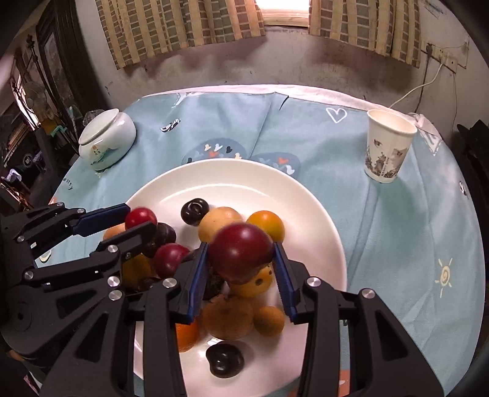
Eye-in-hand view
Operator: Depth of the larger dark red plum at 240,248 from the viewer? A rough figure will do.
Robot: 106 mm
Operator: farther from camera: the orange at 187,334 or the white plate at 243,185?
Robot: the white plate
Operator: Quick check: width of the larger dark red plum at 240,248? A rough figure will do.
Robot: 39 mm
